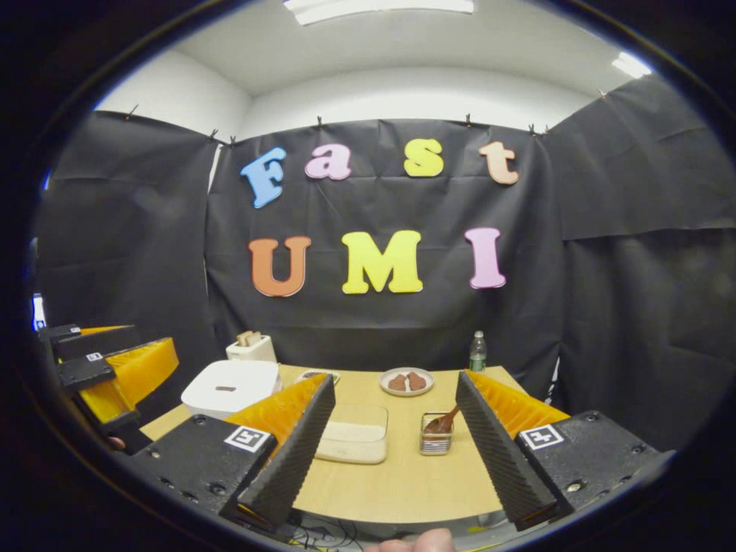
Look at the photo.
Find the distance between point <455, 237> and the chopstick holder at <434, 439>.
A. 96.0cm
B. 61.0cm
A
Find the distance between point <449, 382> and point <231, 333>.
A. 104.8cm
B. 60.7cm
A
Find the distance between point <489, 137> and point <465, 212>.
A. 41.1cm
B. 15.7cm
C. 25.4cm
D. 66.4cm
D
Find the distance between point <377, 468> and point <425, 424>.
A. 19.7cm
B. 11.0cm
A
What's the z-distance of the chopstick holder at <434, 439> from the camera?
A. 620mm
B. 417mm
B
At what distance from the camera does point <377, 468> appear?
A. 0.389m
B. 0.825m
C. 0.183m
A
